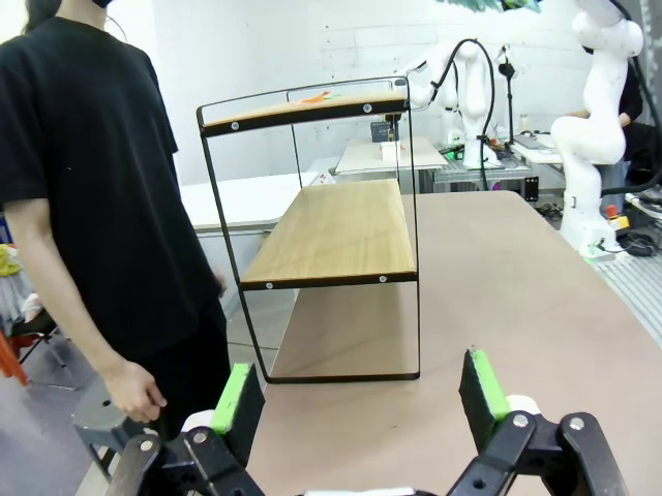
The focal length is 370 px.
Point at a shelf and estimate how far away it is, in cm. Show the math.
Position in the image: (336, 221)
Opposite edges: (266, 238), (407, 226)
Size in the image = sqrt((407 - 266)^2 + (238 - 226)^2) = 142 px
Actual size: about 19.6 cm
Distance = focal length * actual size / size in the image = 370 * 19.6 / 142 = 51.1 cm
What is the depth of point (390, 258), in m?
0.423
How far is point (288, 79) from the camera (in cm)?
315.8
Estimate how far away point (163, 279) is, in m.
0.597
